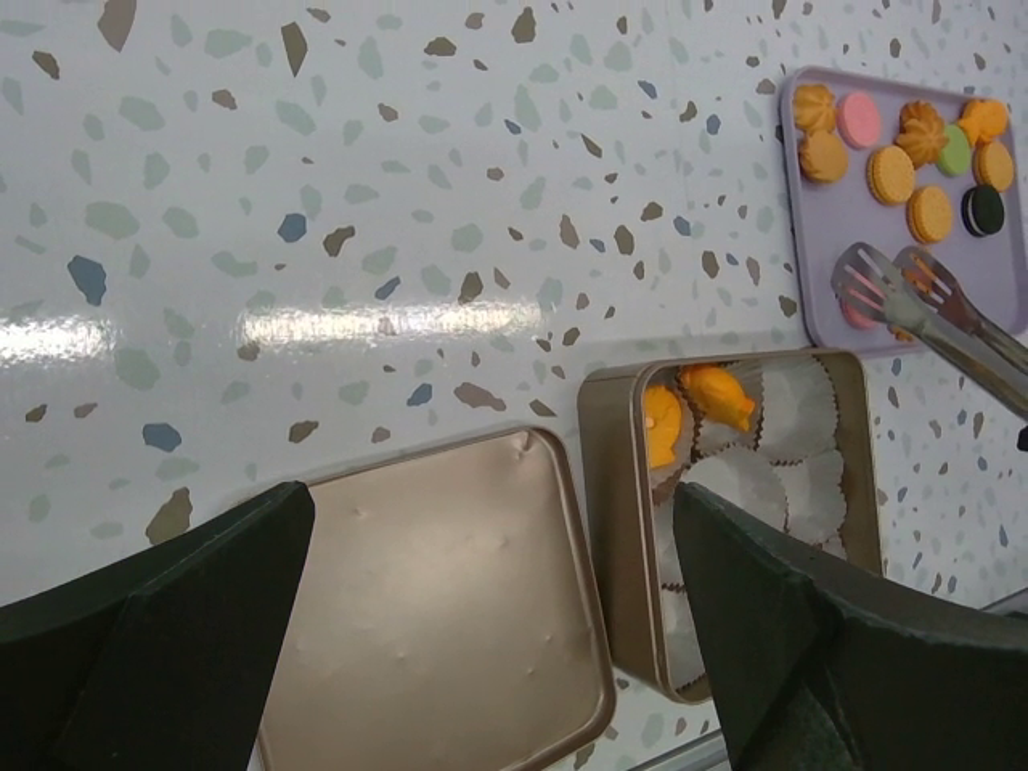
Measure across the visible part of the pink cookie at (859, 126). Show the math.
Physical size ≈ 4.5 cm
Endpoints: (859, 92), (859, 148)
Apparent size = 148 − 92 = 56 px
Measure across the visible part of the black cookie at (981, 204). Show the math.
Physical size ≈ 4.3 cm
Endpoints: (978, 187), (987, 234)
Apparent size = √((987 − 978)² + (234 − 187)²) = 48 px
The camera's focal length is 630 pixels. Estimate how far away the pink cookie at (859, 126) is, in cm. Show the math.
Distance = focal length × physical size / apparent size = 630 × 4.5 / 56 = 50.6 cm
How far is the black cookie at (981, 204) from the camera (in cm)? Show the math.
Distance = focal length × physical size / apparent size = 630 × 4.3 / 48 = 56.4 cm
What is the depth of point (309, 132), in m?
0.308
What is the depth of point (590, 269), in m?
0.379
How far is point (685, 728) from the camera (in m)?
0.395
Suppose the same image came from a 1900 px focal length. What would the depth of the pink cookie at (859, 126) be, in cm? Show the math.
Distance = focal length × physical size / apparent size = 1900 × 4.5 / 56 = 152.7 cm
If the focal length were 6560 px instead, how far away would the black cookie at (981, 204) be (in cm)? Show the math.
Distance = focal length × physical size / apparent size = 6560 × 4.3 / 48 = 587.7 cm
